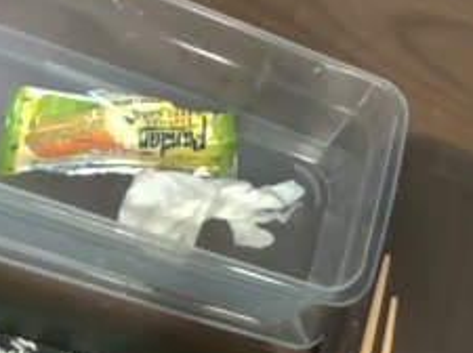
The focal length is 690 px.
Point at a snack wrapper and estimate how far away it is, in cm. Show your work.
Pixel: (110, 131)
Endpoints: (5, 130), (234, 132)
Size in pixels = sqrt((234 - 5)**2 + (132 - 130)**2) = 229 px
Real size ~ 13.1 cm
Depth = focal length * real size / size in pixels = 690 * 13.1 / 229 = 39.5 cm
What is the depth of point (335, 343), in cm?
41.8
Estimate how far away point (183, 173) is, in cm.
39.8
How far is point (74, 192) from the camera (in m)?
0.399
